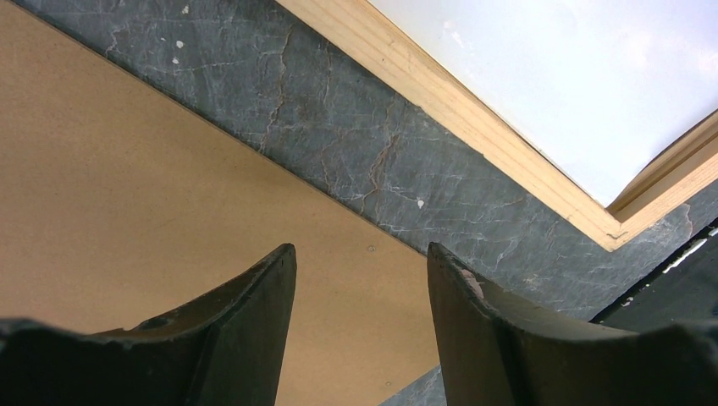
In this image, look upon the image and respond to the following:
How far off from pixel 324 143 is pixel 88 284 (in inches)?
6.82

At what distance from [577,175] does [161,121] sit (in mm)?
199

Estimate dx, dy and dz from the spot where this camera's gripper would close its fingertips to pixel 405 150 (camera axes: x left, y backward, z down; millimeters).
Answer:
(-21, -29, -44)

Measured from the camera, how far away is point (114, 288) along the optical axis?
0.222 meters

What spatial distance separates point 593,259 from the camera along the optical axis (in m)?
0.222

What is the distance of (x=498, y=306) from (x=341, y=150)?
0.114 meters

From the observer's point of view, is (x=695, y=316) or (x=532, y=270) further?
(x=695, y=316)

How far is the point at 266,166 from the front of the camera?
0.177 m

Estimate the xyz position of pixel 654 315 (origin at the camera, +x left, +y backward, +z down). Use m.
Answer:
(-0.200, -0.250, 0.077)

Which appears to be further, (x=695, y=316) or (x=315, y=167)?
(x=695, y=316)

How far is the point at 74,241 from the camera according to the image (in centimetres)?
20.1

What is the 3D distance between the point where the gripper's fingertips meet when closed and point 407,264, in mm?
75

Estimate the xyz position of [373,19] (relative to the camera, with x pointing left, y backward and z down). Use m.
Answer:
(-0.003, -0.130, -0.066)

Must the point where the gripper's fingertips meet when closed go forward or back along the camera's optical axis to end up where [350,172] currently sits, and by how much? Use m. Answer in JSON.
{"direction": "forward", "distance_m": 0.034}

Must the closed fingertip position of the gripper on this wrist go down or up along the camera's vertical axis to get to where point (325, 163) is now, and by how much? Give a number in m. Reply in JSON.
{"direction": "up", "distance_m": 0.039}

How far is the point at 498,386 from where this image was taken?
0.070 m

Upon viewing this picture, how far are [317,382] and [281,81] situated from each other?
0.230 m

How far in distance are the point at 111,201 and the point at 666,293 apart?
0.340m

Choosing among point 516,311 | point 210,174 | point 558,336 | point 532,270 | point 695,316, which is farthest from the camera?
point 695,316

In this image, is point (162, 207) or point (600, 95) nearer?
point (600, 95)

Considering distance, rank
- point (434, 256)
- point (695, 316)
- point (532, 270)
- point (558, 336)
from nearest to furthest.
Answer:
point (558, 336) → point (434, 256) → point (532, 270) → point (695, 316)

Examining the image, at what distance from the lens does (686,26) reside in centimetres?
14.8

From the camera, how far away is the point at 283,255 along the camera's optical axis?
12.3cm

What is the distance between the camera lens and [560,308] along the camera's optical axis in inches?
9.67

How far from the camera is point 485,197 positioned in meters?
0.194

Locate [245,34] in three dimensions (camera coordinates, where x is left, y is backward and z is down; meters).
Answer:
(0.048, -0.147, -0.069)

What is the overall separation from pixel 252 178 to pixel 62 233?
0.115 m
